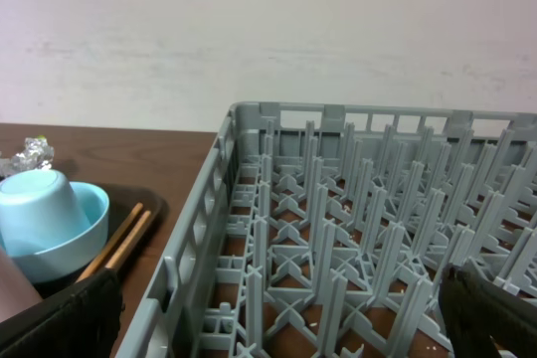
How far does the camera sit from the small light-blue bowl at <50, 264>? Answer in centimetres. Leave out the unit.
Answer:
27.8
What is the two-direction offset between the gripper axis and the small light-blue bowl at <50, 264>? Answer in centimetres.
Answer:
19.5 to the left, then 11.3 down
